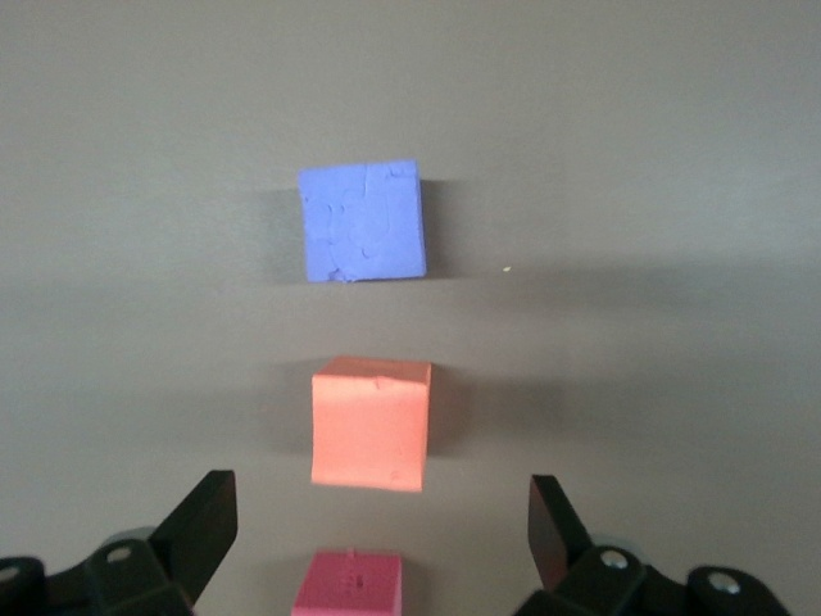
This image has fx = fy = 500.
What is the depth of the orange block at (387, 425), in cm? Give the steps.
True size ≈ 6.4 cm
Opposite edges: (311, 420), (429, 428)
Apparent size = sqrt((429 - 311)^2 + (428 - 420)^2) = 118 px
Distance = focal length * true size / apparent size = 500 * 6.4 / 118 = 27.1 cm
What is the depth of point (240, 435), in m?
0.335
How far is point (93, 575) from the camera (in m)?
0.097
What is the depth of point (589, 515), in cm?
33.0
